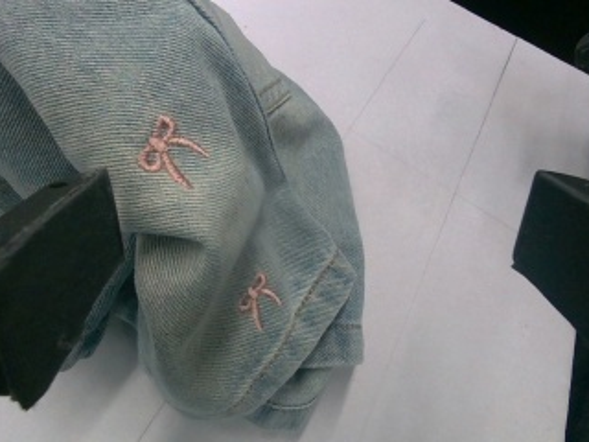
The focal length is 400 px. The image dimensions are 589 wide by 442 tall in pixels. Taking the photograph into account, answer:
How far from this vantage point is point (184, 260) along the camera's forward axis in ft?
0.326

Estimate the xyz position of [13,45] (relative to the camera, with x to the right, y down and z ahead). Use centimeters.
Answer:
(-7.1, -4.4, 10.0)

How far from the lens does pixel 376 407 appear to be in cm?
21.0

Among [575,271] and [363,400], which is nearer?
[575,271]

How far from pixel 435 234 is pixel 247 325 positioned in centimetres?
17.7

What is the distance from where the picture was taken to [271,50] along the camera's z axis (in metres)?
0.323

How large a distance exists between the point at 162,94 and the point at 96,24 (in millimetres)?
25

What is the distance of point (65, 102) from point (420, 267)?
0.220 m

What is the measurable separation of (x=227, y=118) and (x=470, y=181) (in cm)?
24.9

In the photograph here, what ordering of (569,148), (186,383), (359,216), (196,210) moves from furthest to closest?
(569,148)
(359,216)
(186,383)
(196,210)

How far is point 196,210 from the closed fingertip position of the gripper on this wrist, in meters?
0.030

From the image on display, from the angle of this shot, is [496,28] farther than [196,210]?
Yes

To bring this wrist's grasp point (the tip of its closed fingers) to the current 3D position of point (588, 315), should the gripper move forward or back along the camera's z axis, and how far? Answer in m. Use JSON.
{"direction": "back", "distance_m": 0.033}

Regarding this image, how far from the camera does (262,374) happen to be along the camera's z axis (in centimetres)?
14.8

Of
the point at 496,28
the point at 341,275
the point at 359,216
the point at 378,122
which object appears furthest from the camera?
the point at 496,28

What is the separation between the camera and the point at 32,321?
6.0 cm

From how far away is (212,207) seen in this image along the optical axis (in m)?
0.100

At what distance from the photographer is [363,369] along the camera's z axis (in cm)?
21.8

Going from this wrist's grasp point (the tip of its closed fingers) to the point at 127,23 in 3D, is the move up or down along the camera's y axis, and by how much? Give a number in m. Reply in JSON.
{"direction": "up", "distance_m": 0.047}

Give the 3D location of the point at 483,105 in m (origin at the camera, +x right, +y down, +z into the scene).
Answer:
(0.168, -0.103, 0.356)

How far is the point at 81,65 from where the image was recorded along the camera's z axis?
0.324ft

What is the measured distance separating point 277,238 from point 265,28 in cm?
24.2

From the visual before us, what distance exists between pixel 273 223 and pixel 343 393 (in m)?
0.107

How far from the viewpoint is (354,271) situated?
0.173 meters

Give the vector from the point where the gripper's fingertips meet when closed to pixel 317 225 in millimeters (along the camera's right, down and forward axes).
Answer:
(5, 7, 60)

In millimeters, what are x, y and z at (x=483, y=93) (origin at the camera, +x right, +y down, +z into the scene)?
(173, -117, 365)

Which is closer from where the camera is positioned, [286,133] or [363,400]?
[286,133]
